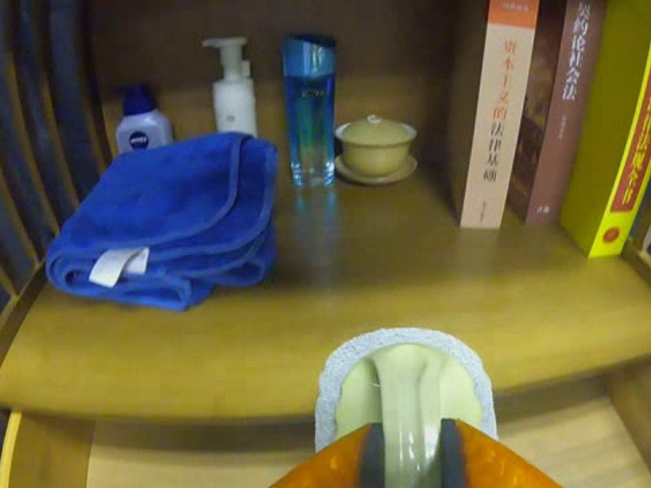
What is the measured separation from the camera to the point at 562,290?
13.38 inches

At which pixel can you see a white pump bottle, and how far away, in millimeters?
[233, 89], 480 millimeters

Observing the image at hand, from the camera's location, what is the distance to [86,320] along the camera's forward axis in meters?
0.336

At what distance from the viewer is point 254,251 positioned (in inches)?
14.19

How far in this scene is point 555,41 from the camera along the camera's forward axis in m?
0.318

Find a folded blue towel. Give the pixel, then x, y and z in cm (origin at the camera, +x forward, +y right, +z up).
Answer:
(169, 217), at (35.5, -13.2, 2.5)

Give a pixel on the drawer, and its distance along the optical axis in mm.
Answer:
(169, 487), 326 mm

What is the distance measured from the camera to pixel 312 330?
32.1cm

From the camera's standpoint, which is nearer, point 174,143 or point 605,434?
point 605,434

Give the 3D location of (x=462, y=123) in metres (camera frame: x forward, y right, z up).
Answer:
(0.425, 0.138, 0.145)

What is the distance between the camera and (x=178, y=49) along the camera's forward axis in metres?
0.478

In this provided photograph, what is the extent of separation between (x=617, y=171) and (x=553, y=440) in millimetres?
297

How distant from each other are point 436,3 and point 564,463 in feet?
1.974

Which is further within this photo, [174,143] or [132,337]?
[174,143]

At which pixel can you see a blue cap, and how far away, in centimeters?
(138, 97), 48.0 centimeters

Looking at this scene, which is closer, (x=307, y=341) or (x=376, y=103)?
(x=307, y=341)

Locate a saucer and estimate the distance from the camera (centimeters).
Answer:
(394,177), 51.8 centimeters

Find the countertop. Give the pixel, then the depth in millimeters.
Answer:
(344, 320), 329 millimeters

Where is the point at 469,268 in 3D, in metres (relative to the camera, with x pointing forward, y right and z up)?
(0.377, 0.127, -0.025)

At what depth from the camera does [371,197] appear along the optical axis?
1.666ft

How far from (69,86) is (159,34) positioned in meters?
0.132

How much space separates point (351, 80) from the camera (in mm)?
519

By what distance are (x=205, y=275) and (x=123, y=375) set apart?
0.111 metres
